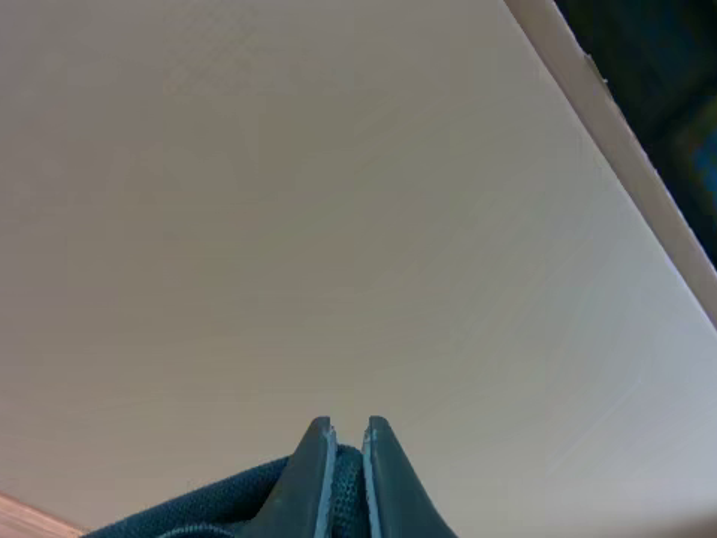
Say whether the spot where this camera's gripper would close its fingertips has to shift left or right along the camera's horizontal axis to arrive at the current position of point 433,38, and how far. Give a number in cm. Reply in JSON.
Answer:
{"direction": "right", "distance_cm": 6.7}

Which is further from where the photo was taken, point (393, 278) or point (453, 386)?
point (453, 386)

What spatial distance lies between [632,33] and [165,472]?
251.1cm

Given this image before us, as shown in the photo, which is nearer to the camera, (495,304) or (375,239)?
(375,239)

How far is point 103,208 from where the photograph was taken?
1.456 ft

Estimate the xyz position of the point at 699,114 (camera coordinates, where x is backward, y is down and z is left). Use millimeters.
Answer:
(-2371, -761, -1679)

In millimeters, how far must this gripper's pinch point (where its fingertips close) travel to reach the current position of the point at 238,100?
387

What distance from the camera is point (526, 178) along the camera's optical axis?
0.488 m

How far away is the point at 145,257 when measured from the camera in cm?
46.8

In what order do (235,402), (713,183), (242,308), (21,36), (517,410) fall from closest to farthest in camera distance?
(21,36), (242,308), (235,402), (517,410), (713,183)

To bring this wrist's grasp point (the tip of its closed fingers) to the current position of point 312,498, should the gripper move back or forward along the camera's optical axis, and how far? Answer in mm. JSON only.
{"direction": "back", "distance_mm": 32}

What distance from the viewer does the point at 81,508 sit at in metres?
0.587

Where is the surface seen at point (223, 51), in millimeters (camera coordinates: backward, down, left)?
(-403, -182, 113)

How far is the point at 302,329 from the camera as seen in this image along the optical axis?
1.728 ft

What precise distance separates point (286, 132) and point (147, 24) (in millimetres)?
138

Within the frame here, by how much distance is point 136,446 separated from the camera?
56.0cm

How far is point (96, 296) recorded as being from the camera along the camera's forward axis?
47.8 cm

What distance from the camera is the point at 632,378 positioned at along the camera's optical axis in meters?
0.620

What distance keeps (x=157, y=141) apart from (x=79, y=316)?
7.85 inches

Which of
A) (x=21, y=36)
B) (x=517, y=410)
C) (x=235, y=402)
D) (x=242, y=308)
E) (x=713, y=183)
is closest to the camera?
(x=21, y=36)

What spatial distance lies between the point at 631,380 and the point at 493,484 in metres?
0.230

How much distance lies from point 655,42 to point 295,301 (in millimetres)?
2438

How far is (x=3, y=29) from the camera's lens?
37.4 cm

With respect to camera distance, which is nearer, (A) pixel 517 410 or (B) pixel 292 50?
(B) pixel 292 50

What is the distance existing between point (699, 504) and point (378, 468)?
915 mm

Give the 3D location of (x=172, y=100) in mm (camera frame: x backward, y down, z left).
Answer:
(-414, -144, 160)

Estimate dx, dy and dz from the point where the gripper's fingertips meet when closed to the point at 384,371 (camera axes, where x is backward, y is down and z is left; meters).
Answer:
(-0.469, 0.085, -0.032)
